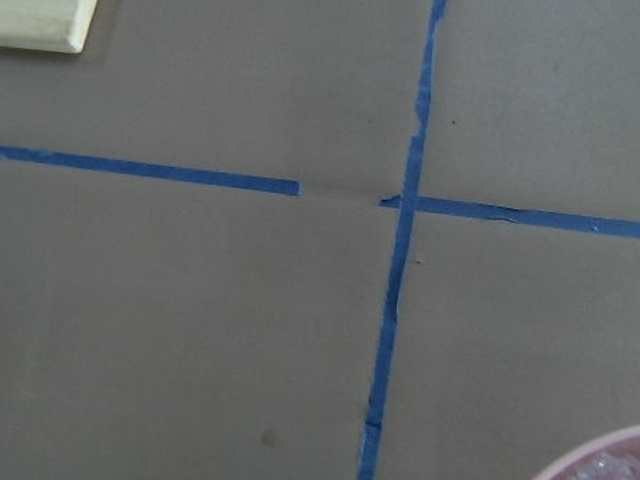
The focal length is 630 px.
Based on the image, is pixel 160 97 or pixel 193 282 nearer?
pixel 193 282

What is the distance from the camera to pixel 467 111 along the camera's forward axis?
0.42m

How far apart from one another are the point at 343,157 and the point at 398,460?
0.638ft

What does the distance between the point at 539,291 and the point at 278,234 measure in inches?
6.61

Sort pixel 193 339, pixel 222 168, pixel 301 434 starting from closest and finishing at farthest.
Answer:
pixel 301 434 < pixel 193 339 < pixel 222 168

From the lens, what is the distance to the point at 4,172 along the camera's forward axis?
0.46 m

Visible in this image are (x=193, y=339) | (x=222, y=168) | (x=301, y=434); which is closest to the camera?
(x=301, y=434)

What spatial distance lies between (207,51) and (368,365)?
252 mm

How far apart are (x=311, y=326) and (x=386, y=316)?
0.05 m

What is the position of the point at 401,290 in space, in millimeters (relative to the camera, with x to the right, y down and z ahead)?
(51, 32, 396)

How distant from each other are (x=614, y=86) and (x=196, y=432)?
345mm

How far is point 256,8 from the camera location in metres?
0.46

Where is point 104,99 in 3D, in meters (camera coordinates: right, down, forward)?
(-0.157, -0.103, 0.463)

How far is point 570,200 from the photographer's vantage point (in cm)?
39.3

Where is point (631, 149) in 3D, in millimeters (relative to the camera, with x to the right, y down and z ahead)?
(194, -56, 394)

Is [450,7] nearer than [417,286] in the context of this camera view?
No

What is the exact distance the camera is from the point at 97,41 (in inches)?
18.77

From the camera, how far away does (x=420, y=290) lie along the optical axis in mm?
394

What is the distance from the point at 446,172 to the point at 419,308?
0.296ft

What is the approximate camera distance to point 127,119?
45.6 cm

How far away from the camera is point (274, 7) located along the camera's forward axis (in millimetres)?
460

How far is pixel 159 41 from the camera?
1.536 feet

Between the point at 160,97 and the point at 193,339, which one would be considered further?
the point at 160,97
